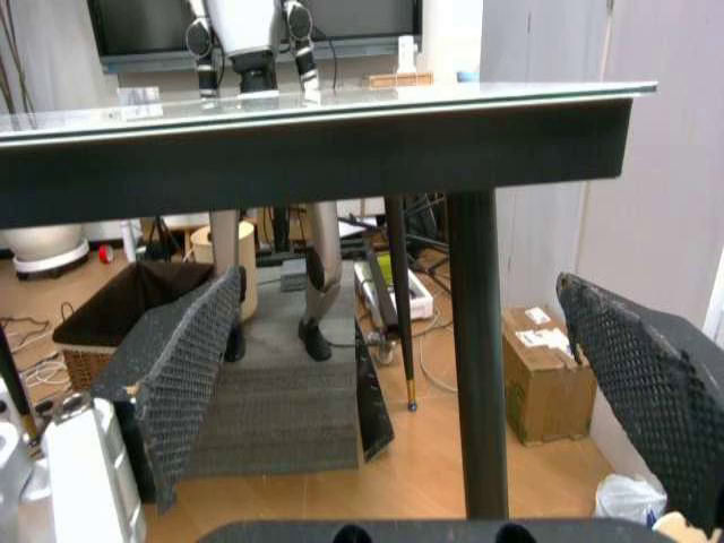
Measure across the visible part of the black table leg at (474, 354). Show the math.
Real size ≈ 4.8 cm
Opposite edges: (456, 355), (501, 353)
Size in the image = √((501 − 456)² + (355 − 353)²) = 45 px
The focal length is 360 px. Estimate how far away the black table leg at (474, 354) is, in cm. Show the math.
Depth = focal length × real size ÷ size in the image = 360 × 4.8 ÷ 45 = 38.4 cm
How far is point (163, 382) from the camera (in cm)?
7.7
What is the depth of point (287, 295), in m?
1.665
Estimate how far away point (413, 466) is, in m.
1.057
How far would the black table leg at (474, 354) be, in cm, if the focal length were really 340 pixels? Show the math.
Depth = focal length × real size ÷ size in the image = 340 × 4.8 ÷ 45 = 36.3 cm
